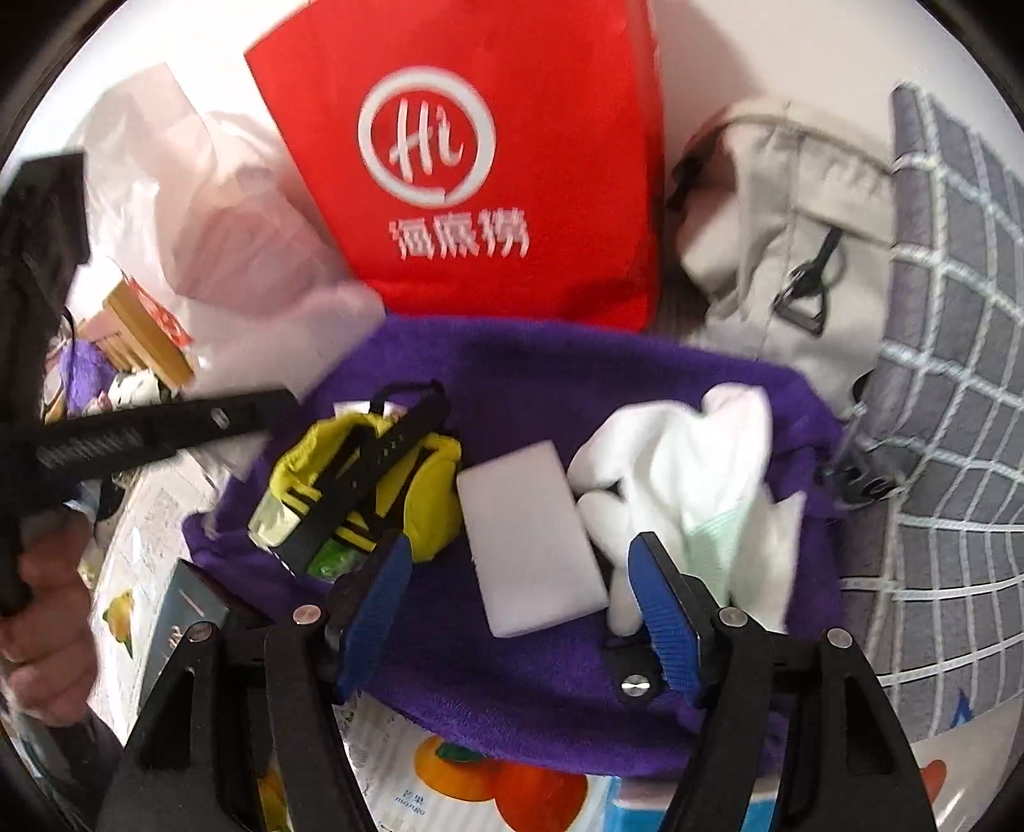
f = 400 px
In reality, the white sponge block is 4.9 cm wide.
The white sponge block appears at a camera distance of 15.6 cm.
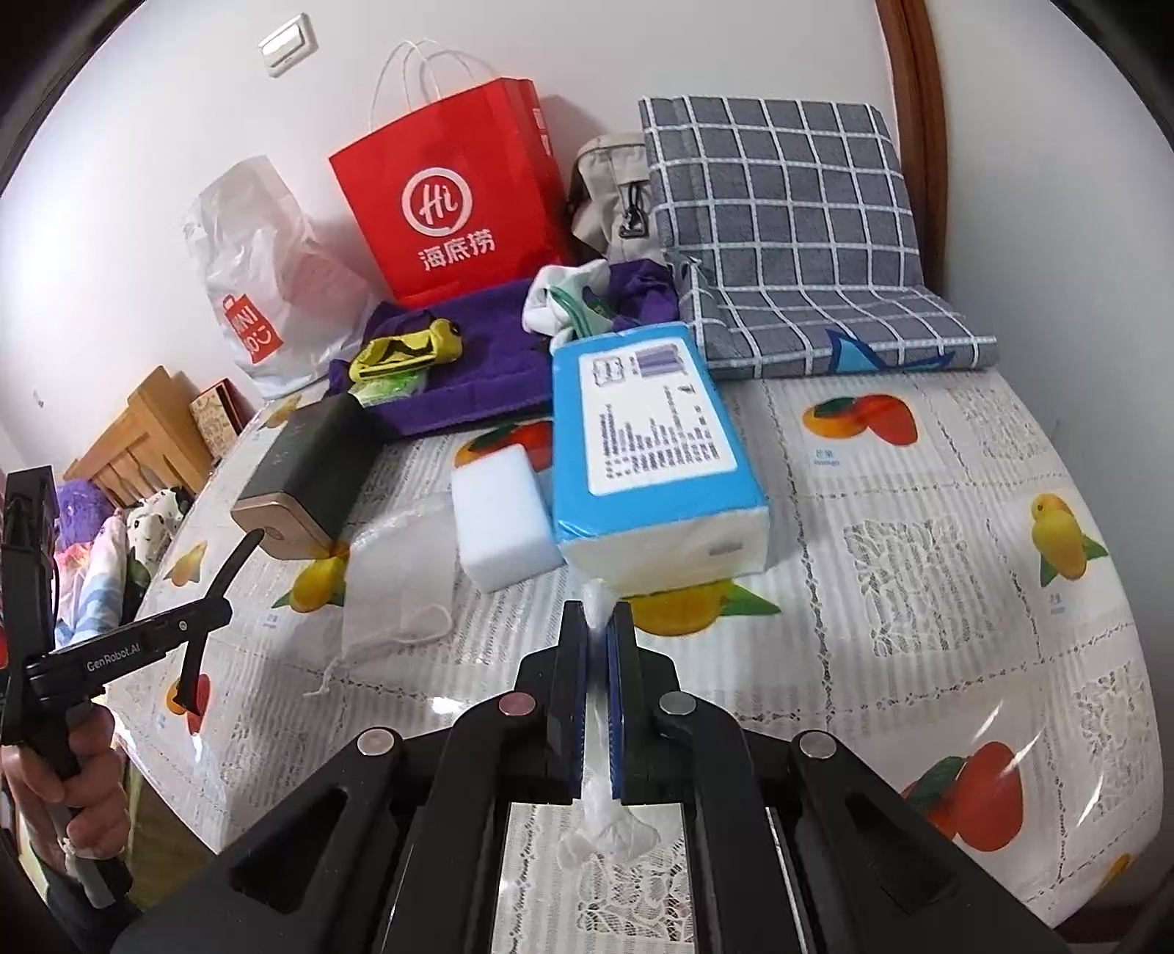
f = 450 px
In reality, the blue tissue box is 8.5 cm wide.
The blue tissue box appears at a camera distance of 18.2 cm.
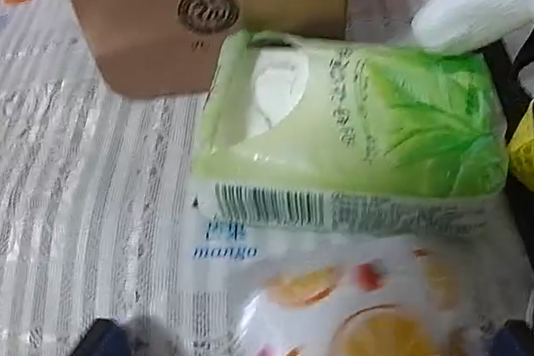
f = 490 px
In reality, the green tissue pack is 5.0 cm wide.
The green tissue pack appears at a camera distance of 11.5 cm.
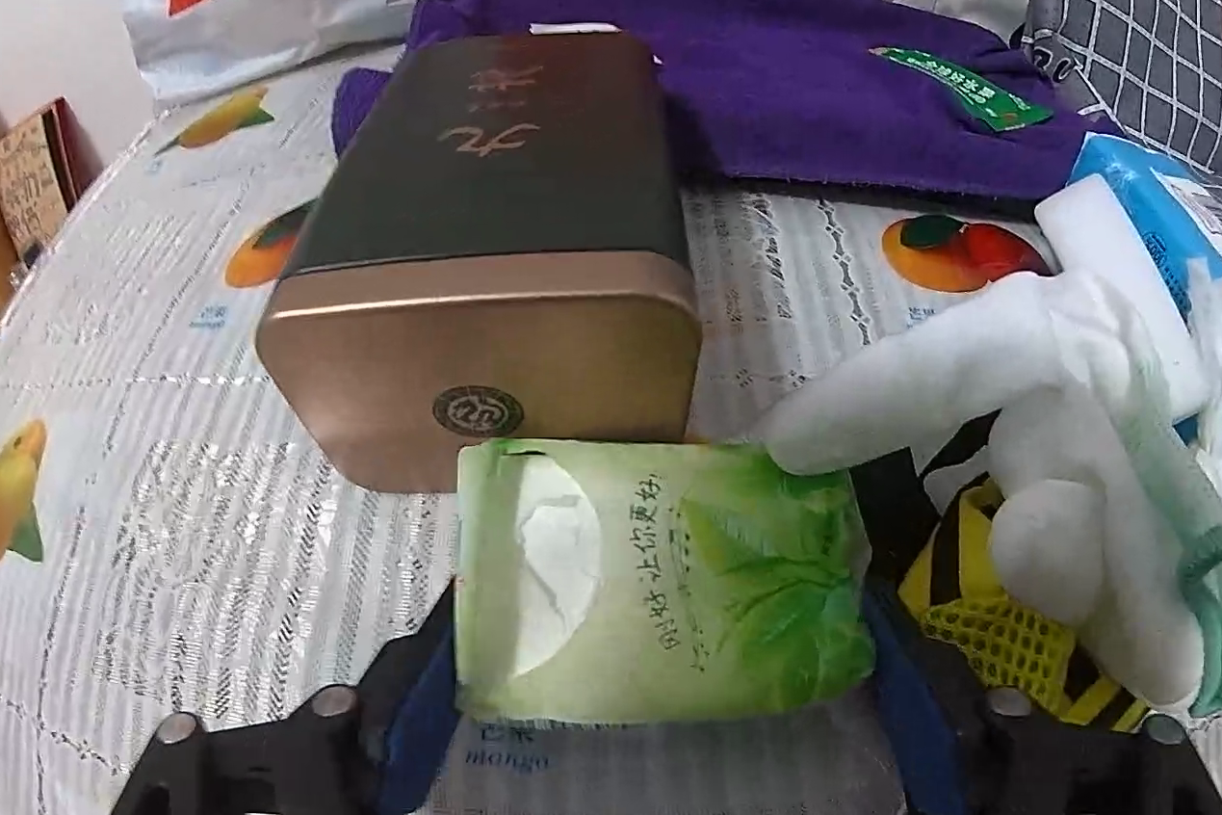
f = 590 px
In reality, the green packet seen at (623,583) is 4.7 cm wide.
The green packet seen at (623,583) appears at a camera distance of 9.4 cm.
